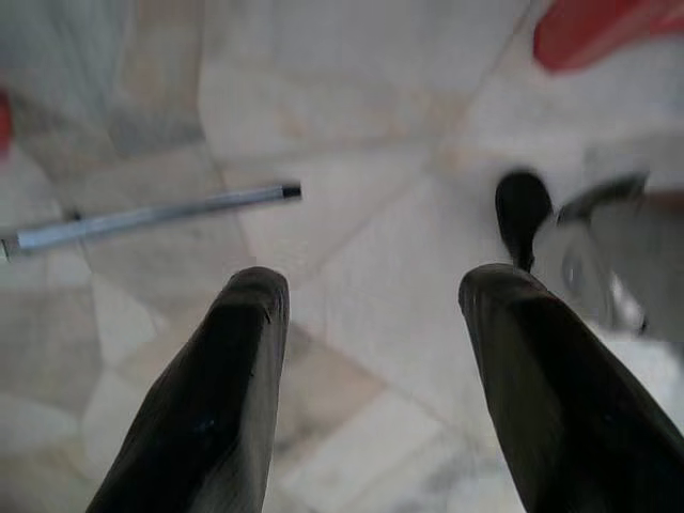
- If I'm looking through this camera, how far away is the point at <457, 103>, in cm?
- 59.3 centimeters.
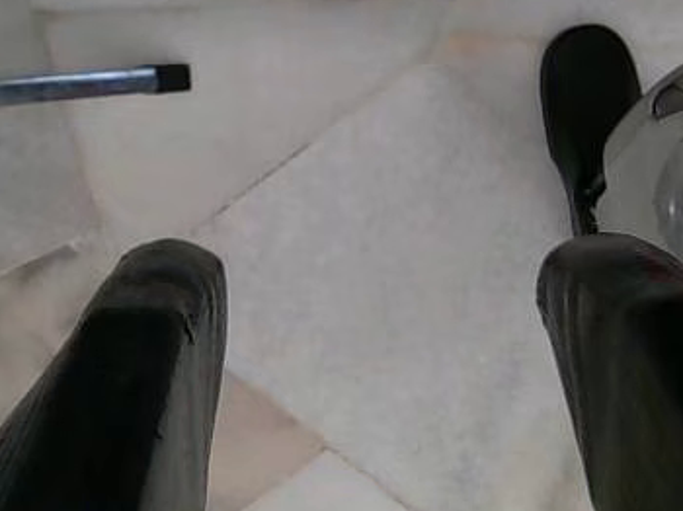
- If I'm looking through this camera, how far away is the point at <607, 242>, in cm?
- 9.7 centimeters.
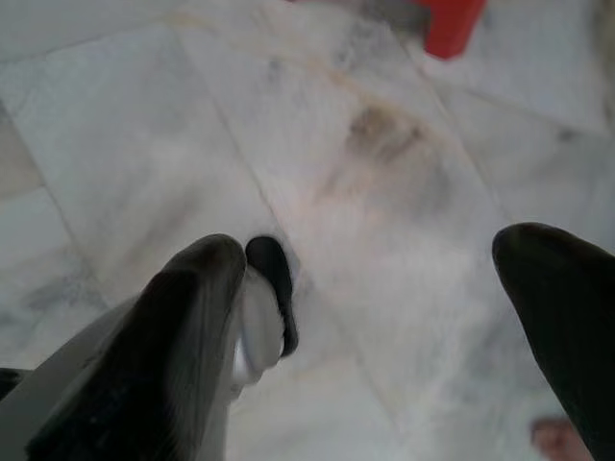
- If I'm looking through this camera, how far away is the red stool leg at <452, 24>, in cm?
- 52.7 centimeters.
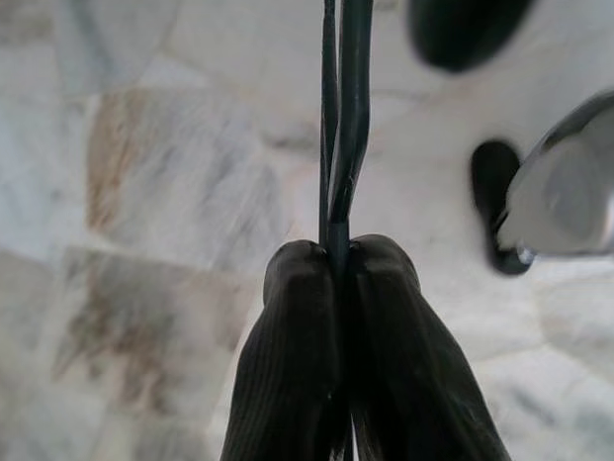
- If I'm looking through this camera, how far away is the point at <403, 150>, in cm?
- 59.5 centimeters.
